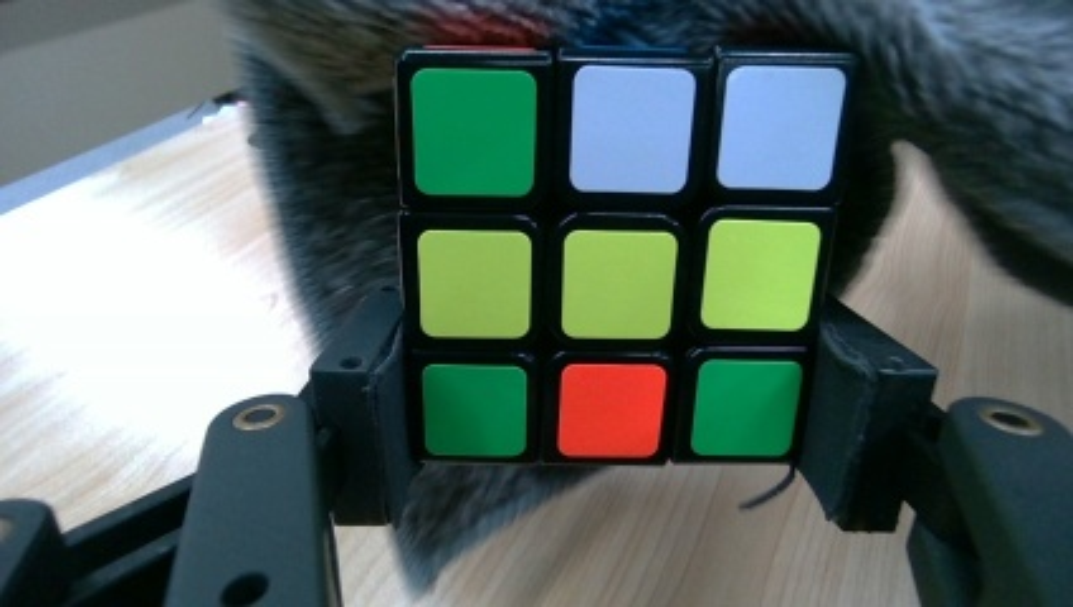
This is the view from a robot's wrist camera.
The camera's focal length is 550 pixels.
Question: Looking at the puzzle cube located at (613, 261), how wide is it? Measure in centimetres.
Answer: 6.1 centimeters.

